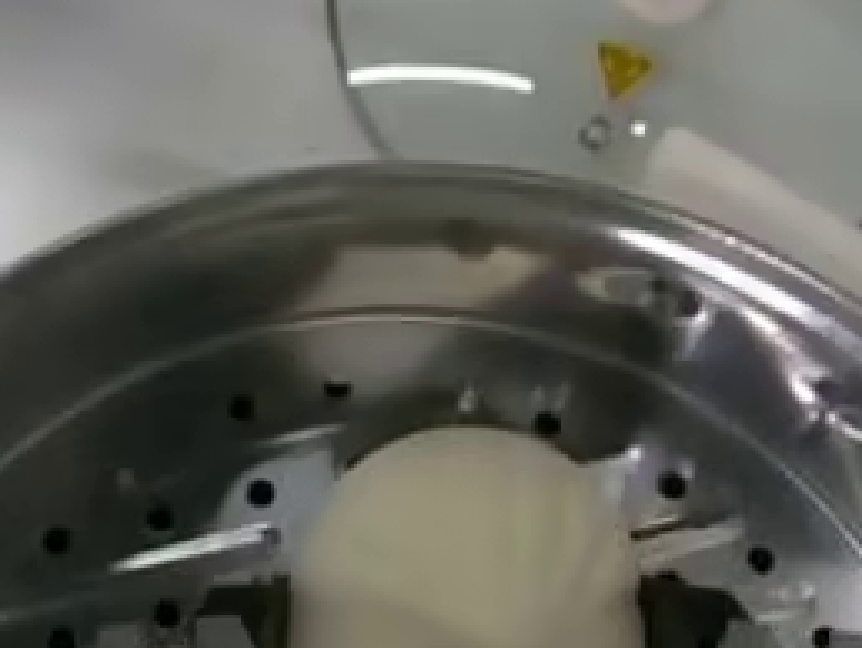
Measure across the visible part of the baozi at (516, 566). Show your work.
True size ≈ 7.3 cm
Edge pixels: (295, 566), (636, 566)
Apparent size = 636 − 295 = 341 px
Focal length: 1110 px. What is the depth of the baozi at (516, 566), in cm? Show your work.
Depth = focal length × true size ÷ apparent size = 1110 × 7.3 ÷ 341 = 23.8 cm
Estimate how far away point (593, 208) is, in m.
0.221
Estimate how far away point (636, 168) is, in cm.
47.7
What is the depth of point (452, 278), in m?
0.250
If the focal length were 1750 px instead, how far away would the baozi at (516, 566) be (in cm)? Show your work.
Depth = focal length × true size ÷ apparent size = 1750 × 7.3 ÷ 341 = 37.5 cm
